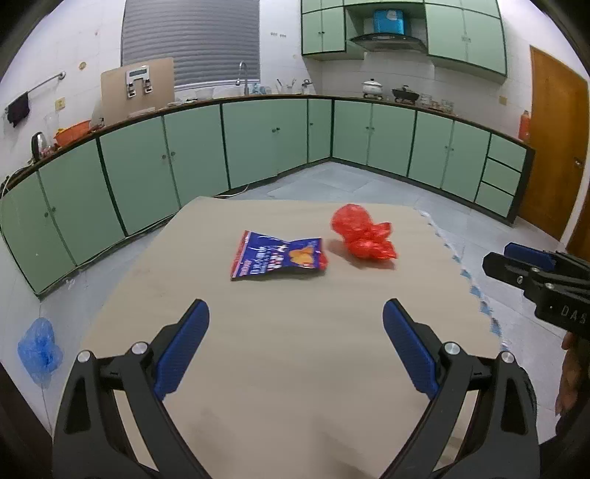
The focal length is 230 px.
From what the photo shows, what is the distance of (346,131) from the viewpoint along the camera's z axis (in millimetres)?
2225

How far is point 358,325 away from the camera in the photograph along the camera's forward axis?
0.24 metres

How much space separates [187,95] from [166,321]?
2.03 m

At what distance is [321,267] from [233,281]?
4.79 inches

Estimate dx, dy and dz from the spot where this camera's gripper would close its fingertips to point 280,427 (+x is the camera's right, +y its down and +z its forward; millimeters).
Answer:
(-13, 128, 19)

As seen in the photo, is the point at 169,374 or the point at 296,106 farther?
the point at 296,106

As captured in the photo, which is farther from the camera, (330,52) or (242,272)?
(330,52)

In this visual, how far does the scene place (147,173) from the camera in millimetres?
1160

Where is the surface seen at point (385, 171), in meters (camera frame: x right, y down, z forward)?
(0.928, -0.729, 2.149)

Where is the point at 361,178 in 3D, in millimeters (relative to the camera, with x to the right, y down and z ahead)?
(631, -616, 2093)

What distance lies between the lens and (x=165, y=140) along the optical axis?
1.15m

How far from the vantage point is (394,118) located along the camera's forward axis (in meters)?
1.80

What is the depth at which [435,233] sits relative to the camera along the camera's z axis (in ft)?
1.25

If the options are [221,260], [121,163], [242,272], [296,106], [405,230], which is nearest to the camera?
[242,272]

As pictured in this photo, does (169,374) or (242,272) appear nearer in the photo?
(169,374)

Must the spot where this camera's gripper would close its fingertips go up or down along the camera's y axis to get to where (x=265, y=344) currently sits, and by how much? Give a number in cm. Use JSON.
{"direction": "down", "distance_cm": 7.4}

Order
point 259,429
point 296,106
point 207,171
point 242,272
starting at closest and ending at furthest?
1. point 259,429
2. point 242,272
3. point 207,171
4. point 296,106

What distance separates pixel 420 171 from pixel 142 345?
2319mm

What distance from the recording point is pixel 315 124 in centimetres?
210.1

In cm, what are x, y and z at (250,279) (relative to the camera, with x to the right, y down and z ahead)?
(-6.3, 5.1, 30.3)

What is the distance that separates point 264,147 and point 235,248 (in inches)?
63.78

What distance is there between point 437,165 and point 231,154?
180.3 cm

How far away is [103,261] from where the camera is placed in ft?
3.56

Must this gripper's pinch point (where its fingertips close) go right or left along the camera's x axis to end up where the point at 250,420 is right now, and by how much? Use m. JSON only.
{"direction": "left", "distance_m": 0.041}

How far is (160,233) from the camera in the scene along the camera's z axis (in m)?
0.40

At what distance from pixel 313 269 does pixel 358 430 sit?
0.717 ft

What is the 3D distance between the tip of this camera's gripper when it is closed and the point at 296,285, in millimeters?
164
